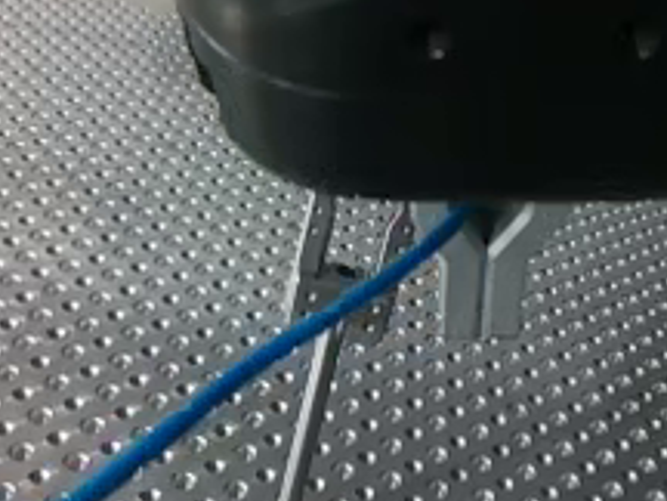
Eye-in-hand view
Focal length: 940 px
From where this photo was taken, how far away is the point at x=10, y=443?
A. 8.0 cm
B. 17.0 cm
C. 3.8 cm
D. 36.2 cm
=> D. 36.2 cm
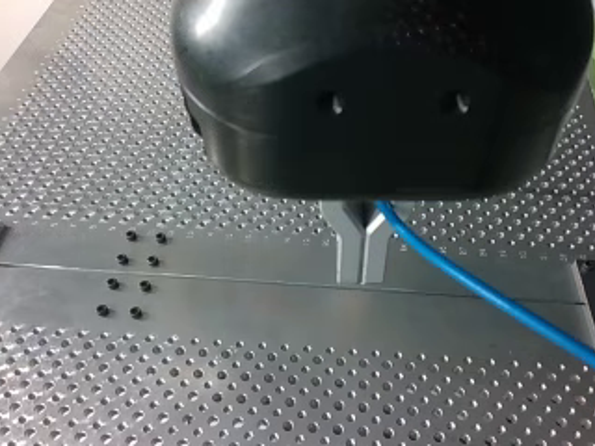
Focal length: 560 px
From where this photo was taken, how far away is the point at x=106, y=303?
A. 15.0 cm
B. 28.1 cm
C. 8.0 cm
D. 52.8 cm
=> D. 52.8 cm
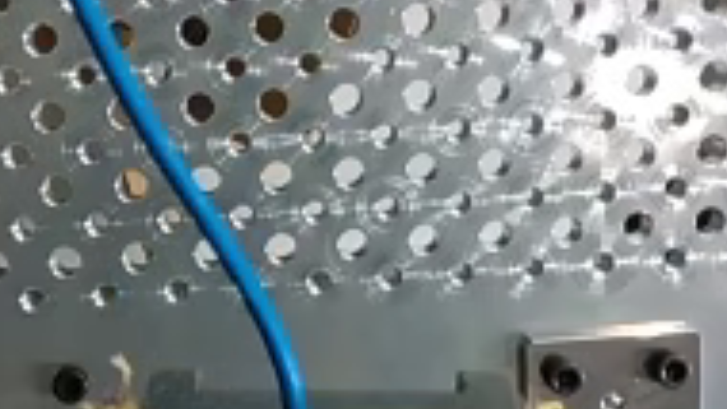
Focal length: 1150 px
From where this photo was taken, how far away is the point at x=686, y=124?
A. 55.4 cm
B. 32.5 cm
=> B. 32.5 cm
